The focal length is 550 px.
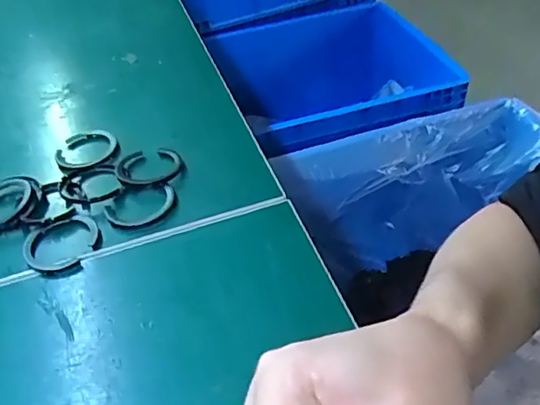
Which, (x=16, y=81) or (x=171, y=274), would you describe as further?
(x=16, y=81)

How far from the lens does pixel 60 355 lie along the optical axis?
31.3 cm

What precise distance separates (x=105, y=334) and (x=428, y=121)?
0.737 meters

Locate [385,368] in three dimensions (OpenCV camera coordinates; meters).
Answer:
(0.042, 0.060, 0.199)

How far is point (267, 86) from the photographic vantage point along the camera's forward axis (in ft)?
4.126

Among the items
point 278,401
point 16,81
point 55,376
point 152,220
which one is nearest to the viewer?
point 278,401

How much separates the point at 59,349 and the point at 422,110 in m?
0.845

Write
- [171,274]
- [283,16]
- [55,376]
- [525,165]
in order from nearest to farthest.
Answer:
[55,376], [171,274], [525,165], [283,16]

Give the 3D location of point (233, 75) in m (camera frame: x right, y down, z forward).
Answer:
(-0.079, -0.275, 1.197)

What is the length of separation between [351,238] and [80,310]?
741mm

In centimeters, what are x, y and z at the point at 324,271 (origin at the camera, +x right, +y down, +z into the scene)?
(3.4, 4.3, 34.2)

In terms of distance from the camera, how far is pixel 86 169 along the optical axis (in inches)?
16.96

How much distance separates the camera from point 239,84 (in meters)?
1.221

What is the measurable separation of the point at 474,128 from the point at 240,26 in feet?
1.884

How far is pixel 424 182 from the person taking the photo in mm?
954

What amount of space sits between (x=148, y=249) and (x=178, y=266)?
0.089ft

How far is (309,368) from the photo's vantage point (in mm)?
200

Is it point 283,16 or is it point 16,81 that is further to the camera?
point 283,16

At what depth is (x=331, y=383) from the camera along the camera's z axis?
197 mm

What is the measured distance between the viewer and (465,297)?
254 mm

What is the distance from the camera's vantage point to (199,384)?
0.965ft

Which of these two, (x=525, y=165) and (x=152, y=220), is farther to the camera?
(x=525, y=165)

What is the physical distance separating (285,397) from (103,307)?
0.176 metres
